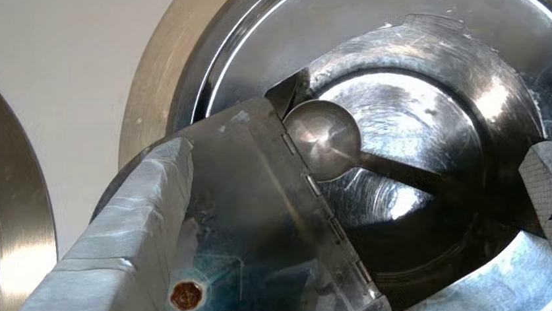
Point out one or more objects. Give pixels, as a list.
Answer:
- ladle bowl (322, 138)

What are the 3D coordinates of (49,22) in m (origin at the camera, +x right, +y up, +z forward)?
(-0.137, 0.081, 0.277)

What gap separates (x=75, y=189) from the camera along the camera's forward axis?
0.27 m

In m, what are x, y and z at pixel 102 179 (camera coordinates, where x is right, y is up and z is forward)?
(-0.101, -0.015, 0.262)

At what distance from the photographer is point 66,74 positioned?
0.27 metres

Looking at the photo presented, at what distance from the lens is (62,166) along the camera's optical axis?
268 millimetres

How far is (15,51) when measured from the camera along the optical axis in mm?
280

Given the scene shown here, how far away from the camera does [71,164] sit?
0.27 meters

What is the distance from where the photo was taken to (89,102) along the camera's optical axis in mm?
267

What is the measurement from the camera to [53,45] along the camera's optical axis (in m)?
0.28

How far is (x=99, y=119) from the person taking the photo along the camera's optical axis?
0.27 metres
